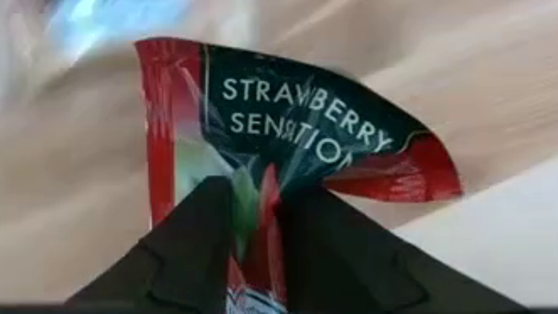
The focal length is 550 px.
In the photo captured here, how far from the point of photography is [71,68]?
0.136 metres

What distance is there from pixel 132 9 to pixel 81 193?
50 millimetres

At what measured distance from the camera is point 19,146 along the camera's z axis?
0.447 feet

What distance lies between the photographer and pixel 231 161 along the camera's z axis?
0.099 meters

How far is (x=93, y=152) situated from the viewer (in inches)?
5.56

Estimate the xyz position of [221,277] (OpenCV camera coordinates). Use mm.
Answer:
(-8, 17, 79)

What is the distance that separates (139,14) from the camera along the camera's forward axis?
136 millimetres

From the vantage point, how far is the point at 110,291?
6.2cm

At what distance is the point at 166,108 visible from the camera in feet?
0.341

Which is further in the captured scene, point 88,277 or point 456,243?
point 456,243

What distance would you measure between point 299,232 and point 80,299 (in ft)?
0.129

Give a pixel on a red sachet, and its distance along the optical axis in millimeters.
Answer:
(282, 142), 98 millimeters

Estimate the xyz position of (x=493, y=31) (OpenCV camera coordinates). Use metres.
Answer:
(0.062, -0.037, 0.164)

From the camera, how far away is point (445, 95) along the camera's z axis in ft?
0.535

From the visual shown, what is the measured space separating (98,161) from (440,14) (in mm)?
105

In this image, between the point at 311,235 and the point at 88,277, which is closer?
the point at 311,235

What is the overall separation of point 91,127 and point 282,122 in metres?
0.065

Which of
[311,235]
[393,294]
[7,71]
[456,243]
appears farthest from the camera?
[456,243]
